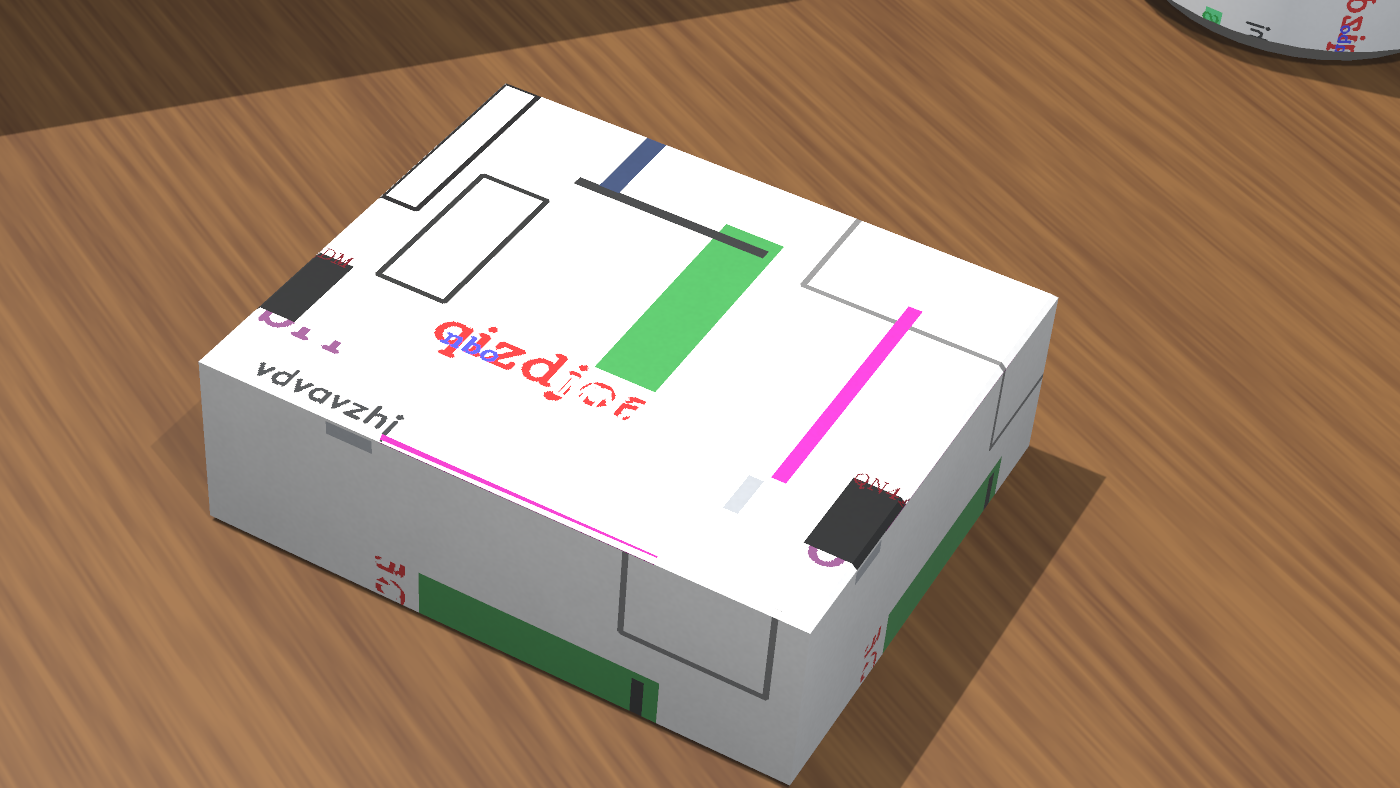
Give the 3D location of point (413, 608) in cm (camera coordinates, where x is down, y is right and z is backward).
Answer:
(3.0, -3.9, -37.5)

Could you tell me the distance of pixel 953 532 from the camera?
1.266ft

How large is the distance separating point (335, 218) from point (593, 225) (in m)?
0.06

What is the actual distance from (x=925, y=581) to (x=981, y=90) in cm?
12.6

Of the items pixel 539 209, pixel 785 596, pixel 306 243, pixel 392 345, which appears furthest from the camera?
pixel 306 243

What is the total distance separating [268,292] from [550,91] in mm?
71

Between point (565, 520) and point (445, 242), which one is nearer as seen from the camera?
point (565, 520)

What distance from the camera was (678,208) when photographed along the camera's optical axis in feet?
1.30

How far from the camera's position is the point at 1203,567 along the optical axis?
39.3cm

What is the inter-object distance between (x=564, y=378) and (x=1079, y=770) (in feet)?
0.28

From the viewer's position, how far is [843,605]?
346 millimetres

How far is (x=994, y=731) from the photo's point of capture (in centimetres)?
36.7

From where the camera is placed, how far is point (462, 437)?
358mm

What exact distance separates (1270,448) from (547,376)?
11.6 centimetres

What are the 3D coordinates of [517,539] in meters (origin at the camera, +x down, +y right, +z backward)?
(0.019, -0.024, -0.355)

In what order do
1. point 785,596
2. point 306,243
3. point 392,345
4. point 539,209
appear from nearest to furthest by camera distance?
point 785,596
point 392,345
point 539,209
point 306,243

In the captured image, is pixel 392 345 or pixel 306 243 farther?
pixel 306 243

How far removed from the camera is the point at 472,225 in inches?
15.42

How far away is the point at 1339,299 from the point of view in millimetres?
441

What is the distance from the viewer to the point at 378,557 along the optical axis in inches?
14.66

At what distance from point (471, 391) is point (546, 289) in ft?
0.08

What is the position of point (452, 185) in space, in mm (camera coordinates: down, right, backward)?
(-30, -36, -398)
